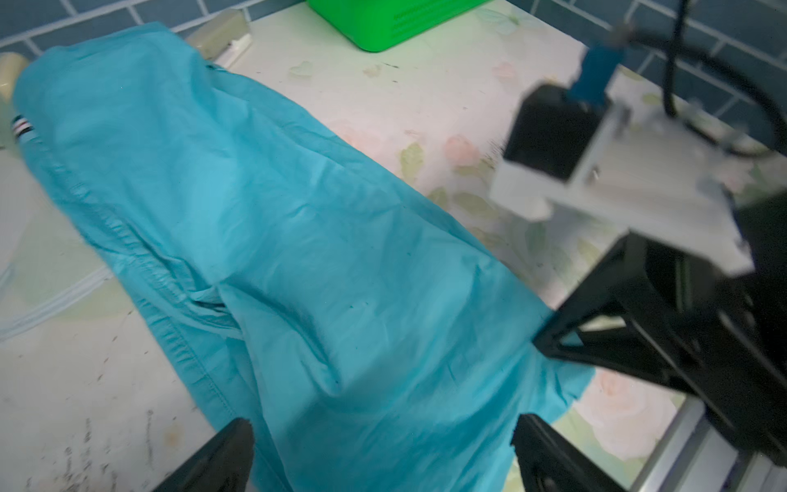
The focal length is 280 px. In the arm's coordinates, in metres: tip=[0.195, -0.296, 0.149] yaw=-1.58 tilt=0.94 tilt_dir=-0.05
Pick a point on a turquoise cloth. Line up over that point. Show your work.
Turquoise cloth: pixel (340, 322)
Going straight down, the gripper lands at: (379, 410)
Error right in the image ≈ -0.028 m
Error up in the image ≈ 0.053 m
Image right, in the arm's axes = (cos(yaw), sin(yaw)) = (cos(-1.58), sin(-1.58)) = (-0.009, -1.000)
Image up, in the arm's axes = (-sin(yaw), cos(yaw)) = (1.000, -0.009)
Move = error right · image right + error up · image up = -0.028 · (-0.009, -1.000) + 0.053 · (1.000, -0.009) = (0.053, 0.028) m
New position = tip + move = (0.195, -0.296) + (0.053, 0.028) = (0.248, -0.268) m
Length of the move = √(0.053² + 0.028²) = 0.060 m
Lined up to begin with (within 0.02 m)? 0.060 ≥ 0.02, so no
